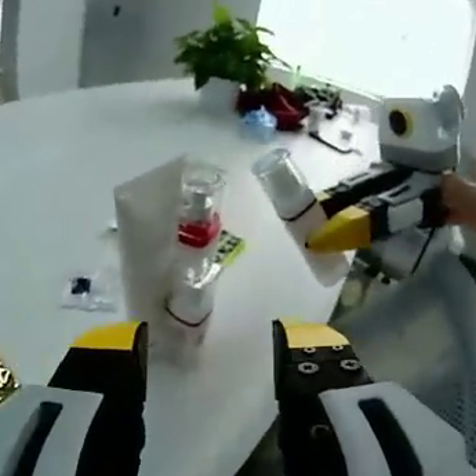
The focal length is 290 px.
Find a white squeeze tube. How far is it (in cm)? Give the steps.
Pixel: (284, 182)
Edge pixels: (286, 227), (321, 206)
Span in pixels = √((321 − 286)² + (227 − 206)²) = 41 px
Actual span ≈ 2.9 cm
Depth = focal length × actual span ÷ span in pixels = 290 × 2.9 ÷ 41 = 20.5 cm
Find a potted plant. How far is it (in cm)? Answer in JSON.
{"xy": [225, 57], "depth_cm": 84.1}
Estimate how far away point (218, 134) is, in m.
0.80
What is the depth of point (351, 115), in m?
1.48
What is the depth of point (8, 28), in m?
1.89
